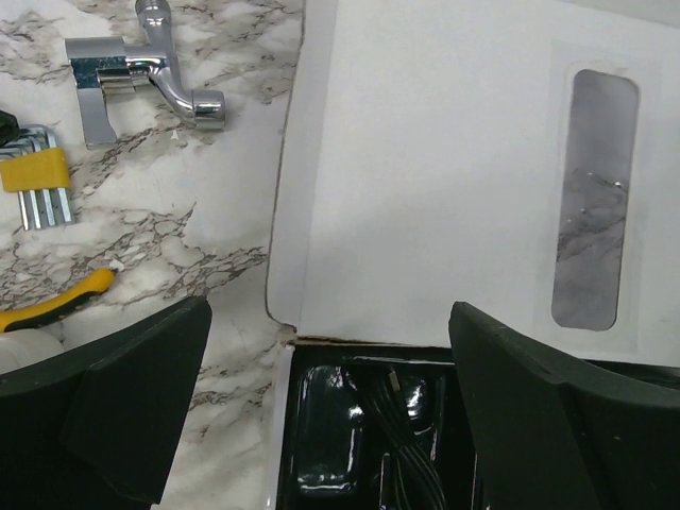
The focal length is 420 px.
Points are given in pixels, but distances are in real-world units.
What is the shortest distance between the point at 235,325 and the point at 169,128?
129 millimetres

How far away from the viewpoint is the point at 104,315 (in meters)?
0.24

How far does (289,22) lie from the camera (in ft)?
0.91

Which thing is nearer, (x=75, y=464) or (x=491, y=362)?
(x=75, y=464)

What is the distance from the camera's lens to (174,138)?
10.11 inches

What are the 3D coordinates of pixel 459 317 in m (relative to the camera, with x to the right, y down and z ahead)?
(0.038, 0.018, 0.134)

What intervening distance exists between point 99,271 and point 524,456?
0.23 metres

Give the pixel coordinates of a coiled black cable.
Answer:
(409,436)

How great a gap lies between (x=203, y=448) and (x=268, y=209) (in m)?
0.15

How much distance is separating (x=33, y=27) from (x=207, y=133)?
0.374ft

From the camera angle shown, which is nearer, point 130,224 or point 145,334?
point 145,334

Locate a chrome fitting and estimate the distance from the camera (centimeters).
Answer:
(149, 74), 23.9 centimeters

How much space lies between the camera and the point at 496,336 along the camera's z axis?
0.348 feet

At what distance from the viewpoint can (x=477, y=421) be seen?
11.7 cm

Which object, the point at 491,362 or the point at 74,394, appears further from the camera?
the point at 491,362

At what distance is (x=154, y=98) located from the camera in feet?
0.84

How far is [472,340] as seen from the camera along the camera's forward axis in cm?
12.2

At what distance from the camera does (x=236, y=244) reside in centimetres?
26.1

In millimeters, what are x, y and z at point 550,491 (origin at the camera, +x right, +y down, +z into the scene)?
(39, 43, 77)
